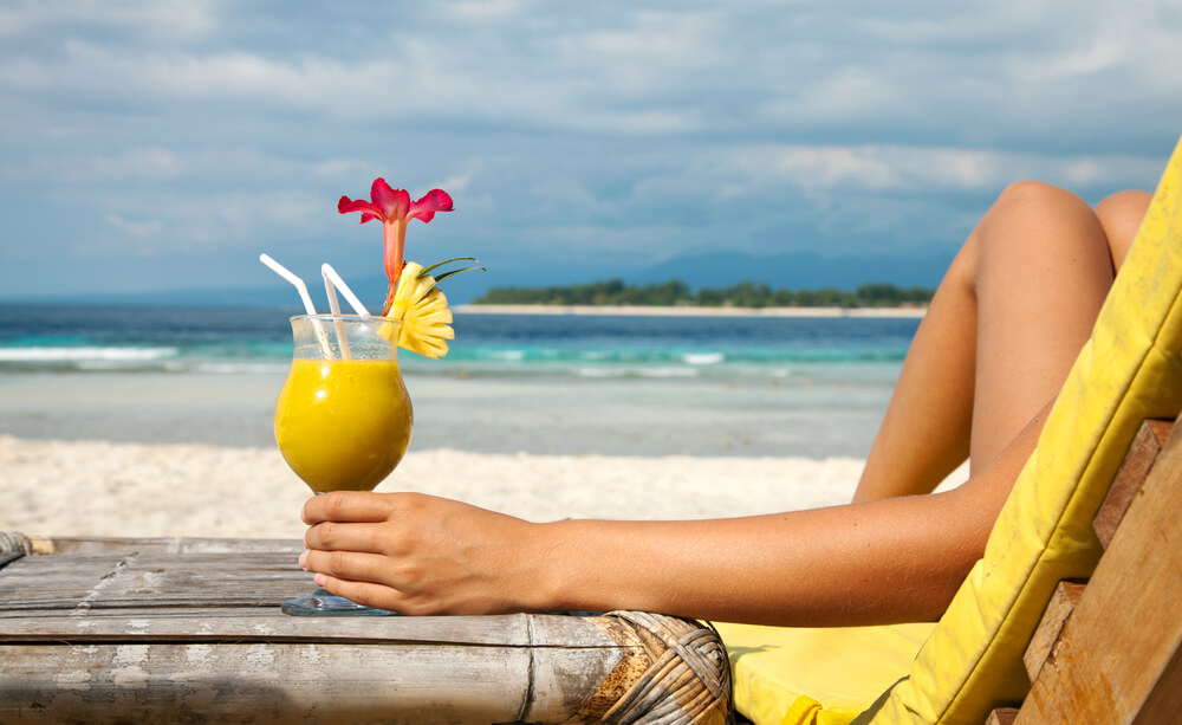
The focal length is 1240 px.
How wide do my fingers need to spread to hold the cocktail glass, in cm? about 8.4 cm
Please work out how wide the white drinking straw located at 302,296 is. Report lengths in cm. about 0.5 cm
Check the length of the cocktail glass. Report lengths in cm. about 18.5 cm
